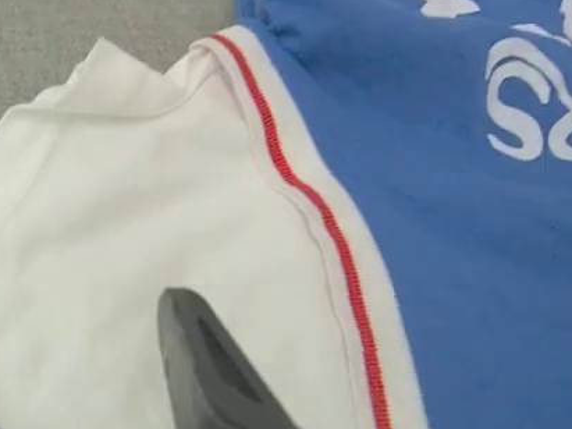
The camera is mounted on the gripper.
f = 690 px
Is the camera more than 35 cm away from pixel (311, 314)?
nope

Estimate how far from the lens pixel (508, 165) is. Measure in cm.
26.5 cm

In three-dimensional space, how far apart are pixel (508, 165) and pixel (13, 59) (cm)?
17.1 cm

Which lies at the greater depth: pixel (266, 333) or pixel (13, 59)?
pixel (13, 59)

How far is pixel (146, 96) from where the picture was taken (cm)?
21.1 cm

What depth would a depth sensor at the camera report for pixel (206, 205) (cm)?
20.2 cm

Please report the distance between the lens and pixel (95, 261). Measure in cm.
17.8 cm

